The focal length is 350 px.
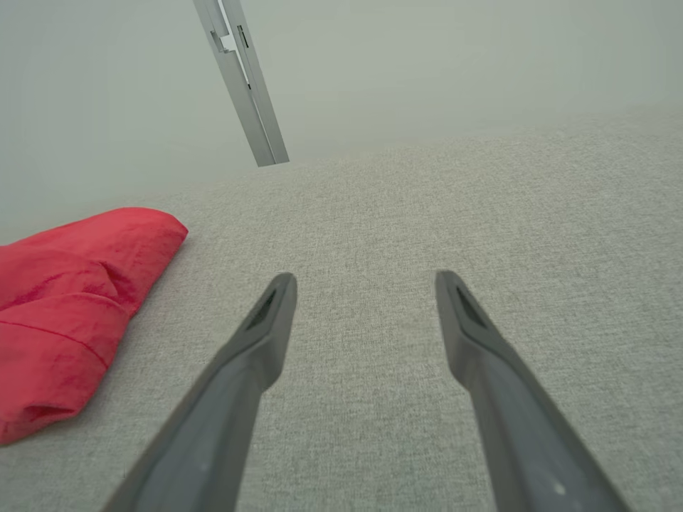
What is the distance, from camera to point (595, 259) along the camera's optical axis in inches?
8.06

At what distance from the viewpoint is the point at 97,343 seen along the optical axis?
20.1 centimetres

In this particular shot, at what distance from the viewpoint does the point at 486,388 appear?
7.2 centimetres

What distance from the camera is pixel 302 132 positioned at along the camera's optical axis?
719 millimetres

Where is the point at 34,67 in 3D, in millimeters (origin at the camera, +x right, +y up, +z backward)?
(-590, 362, -664)

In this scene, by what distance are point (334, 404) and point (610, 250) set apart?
0.188 metres

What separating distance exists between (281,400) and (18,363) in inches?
5.47

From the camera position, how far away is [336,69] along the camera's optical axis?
64.0cm

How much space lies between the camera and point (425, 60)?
62.1 cm

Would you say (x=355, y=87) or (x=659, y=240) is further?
(x=355, y=87)

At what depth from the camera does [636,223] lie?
221 millimetres

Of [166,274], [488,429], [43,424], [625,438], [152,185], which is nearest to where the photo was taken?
[488,429]

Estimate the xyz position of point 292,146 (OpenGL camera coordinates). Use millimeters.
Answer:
(-102, 230, -738)

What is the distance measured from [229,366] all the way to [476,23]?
0.704m

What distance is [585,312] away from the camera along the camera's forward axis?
18.1cm

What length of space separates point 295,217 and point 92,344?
0.169 metres

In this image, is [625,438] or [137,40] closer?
[625,438]

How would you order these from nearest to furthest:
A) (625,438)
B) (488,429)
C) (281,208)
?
(488,429)
(625,438)
(281,208)

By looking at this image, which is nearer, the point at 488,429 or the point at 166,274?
the point at 488,429

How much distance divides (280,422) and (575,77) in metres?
0.763

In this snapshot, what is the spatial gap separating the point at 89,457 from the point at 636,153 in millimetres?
442

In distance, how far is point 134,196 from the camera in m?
0.443

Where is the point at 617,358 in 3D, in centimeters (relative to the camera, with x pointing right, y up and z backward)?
(13.1, -4.9, -16.0)
